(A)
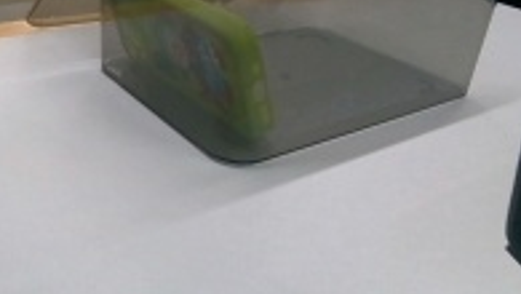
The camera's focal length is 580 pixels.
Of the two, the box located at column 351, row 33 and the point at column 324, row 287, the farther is the box located at column 351, row 33.
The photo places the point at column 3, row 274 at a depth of 22.1 centimetres.
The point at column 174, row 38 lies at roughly 31.4 centimetres from the camera.
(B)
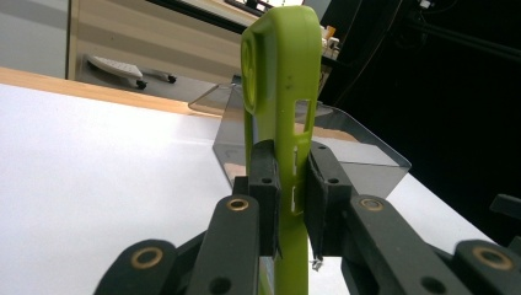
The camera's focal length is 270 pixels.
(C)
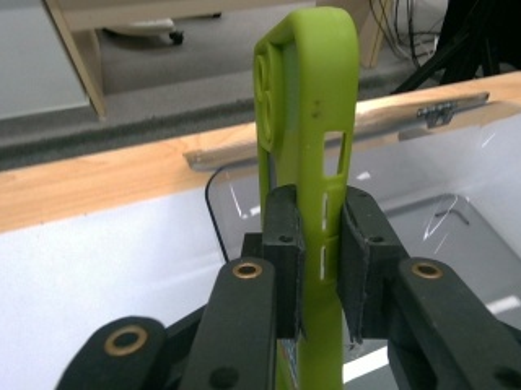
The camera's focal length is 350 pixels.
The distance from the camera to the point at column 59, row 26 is 113.3 centimetres.
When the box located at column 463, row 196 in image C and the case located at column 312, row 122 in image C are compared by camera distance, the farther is the box.
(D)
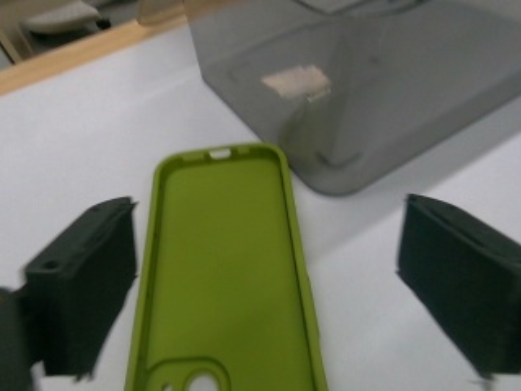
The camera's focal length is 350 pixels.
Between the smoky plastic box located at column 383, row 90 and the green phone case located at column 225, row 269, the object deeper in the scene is the green phone case.
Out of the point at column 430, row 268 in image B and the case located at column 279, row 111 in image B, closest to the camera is the point at column 430, row 268 in image B.
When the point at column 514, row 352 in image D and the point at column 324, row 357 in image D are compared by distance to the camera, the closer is the point at column 514, row 352 in image D.
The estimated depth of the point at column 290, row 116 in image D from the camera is 17.4 centimetres.
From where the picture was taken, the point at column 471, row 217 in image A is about 30.6 centimetres away.
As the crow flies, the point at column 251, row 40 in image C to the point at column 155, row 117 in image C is 72.0 centimetres.
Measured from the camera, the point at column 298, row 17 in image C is 8.3 centimetres away.
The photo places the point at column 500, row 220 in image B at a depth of 103.0 centimetres.
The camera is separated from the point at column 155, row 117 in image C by 141.1 centimetres.
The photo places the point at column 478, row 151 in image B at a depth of 112.0 centimetres.
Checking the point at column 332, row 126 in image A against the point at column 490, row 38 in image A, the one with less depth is the point at column 332, row 126 in image A.
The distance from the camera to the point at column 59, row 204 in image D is 20.6 centimetres.
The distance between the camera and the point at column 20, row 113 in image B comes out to 29.9 centimetres.
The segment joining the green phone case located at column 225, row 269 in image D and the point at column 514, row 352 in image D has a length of 12.2 centimetres.
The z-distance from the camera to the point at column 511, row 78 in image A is 48.7 centimetres.
